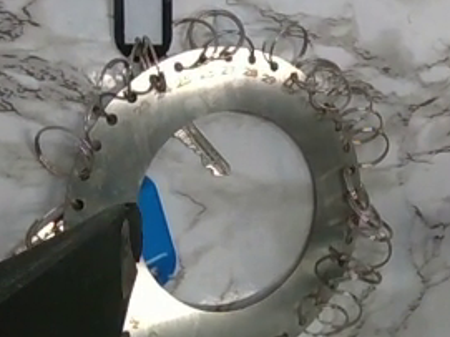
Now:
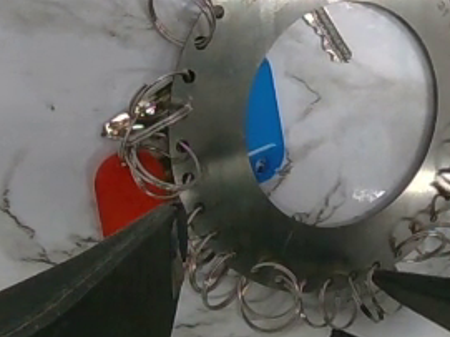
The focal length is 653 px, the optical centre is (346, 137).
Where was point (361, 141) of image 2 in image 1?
[248, 242]
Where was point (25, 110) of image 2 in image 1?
out of view
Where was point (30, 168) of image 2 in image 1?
out of view
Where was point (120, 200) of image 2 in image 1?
hidden
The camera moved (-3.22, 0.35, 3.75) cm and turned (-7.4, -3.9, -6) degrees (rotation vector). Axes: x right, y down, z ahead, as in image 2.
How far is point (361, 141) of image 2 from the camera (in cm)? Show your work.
Same point in image 1: (248, 242)
Lens distortion: small
Corrected for the turn = (248, 242) rotated by (7.4, 3.9, 6) degrees = (288, 148)
Parallax in x = 288 - 361 = -73 px
Pixels from centre = 288 - 346 = -58 px
Depth = (focal length * move right - pixels from centre * move ahead) / parallax = (653 * (-3.22) - (-58) * 3.75) / (-73) = (-2102.66 - (-217.5)) / (-73) = -1885.16 / (-73) = 25.8 cm
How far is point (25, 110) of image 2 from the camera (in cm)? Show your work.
Same point in image 1: out of view, so can't triangulate
Estimated depth ≈ 19.3 cm
